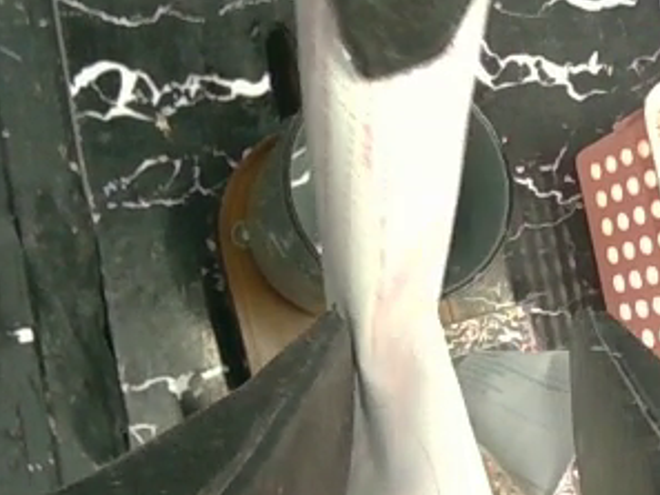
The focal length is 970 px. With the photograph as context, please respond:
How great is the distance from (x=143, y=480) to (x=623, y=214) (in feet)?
1.361

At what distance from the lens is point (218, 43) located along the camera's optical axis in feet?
1.522

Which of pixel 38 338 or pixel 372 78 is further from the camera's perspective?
pixel 38 338

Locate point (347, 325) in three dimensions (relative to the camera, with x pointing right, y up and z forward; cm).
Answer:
(0.3, -1.2, 14.8)

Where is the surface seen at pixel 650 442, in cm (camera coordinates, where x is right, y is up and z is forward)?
(3.0, -1.8, 8.8)

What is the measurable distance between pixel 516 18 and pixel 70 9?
0.744 feet

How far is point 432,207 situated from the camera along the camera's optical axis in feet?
0.471

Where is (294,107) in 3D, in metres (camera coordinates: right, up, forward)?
(-0.015, 0.067, 0.467)

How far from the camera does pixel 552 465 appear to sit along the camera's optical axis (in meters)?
0.271

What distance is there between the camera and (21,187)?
0.434 m

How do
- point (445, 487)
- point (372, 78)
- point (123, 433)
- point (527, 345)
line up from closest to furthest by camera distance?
point (372, 78) < point (445, 487) < point (123, 433) < point (527, 345)

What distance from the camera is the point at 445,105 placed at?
0.445 ft

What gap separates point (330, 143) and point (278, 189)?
23.5cm

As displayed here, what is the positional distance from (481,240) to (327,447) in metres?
0.256

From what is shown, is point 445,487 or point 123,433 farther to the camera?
point 123,433

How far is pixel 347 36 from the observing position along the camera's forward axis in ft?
0.422

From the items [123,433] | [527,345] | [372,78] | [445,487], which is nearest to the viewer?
[372,78]

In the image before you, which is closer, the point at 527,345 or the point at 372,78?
the point at 372,78

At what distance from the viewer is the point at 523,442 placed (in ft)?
0.943

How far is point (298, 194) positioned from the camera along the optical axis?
36.1cm

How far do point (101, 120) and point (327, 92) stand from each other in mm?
325

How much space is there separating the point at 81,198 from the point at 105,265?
31 mm

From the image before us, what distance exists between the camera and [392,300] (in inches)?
5.78
